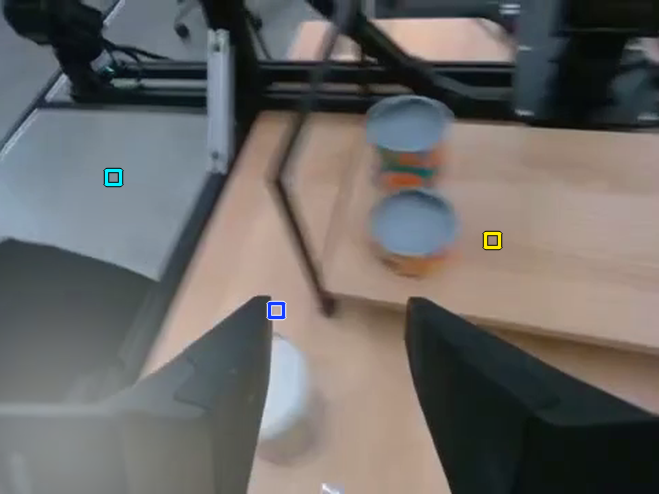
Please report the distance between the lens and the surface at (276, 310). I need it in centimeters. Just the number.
39.5
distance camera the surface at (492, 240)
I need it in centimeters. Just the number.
35.6
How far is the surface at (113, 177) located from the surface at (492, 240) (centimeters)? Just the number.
148.2
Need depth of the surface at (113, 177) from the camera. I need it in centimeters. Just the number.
151.5
